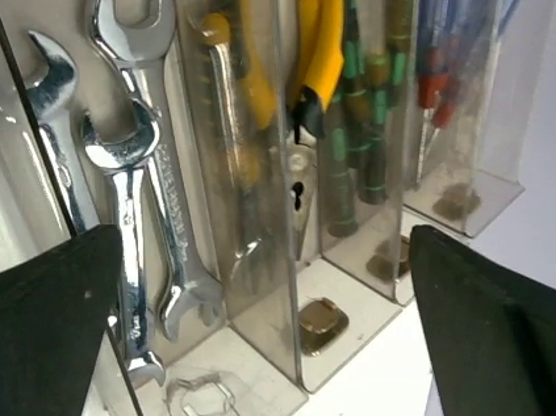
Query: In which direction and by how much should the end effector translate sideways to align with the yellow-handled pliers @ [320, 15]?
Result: right by 2.3 cm
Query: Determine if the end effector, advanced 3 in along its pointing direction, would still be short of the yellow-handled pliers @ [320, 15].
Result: yes
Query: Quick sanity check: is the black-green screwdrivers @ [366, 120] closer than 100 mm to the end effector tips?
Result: no
